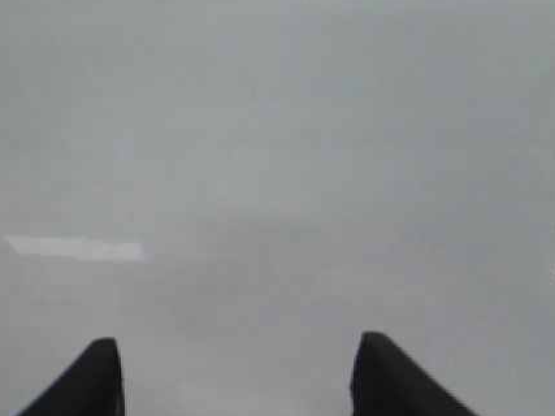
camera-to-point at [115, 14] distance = 8.2 inches
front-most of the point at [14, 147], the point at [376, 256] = the point at [376, 256]
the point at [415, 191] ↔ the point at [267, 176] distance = 1.8 inches
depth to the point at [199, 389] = 8.6 inches
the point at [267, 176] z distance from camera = 7.8 inches
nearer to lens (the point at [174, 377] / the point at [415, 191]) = the point at [415, 191]
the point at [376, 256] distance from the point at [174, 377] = 3.3 inches
